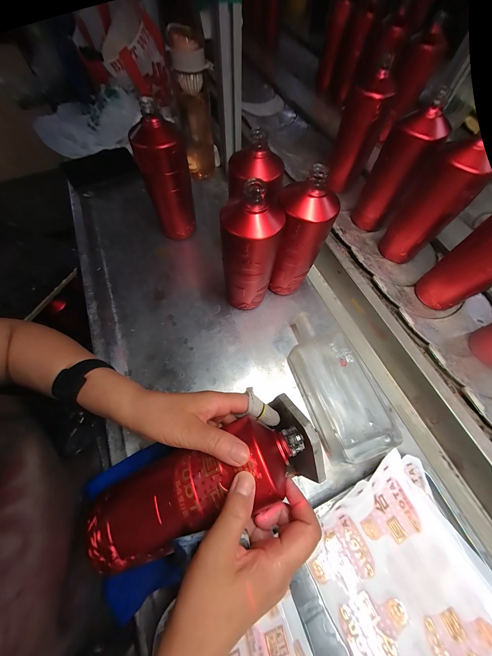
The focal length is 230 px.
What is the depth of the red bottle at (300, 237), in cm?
35.9
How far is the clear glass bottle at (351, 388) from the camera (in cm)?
35.2
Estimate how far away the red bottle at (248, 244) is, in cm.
34.9
